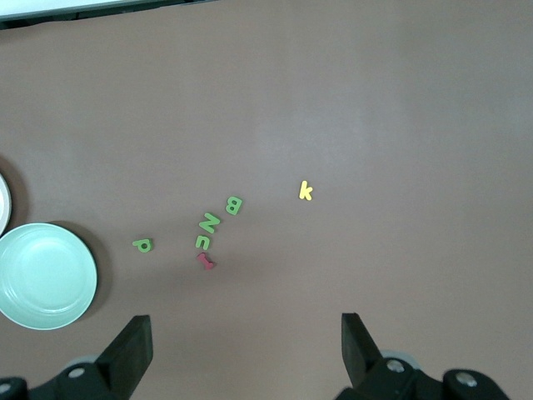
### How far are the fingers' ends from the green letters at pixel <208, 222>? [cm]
44.8

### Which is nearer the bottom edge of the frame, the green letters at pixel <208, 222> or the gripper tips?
the gripper tips

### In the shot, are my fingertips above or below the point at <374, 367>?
above

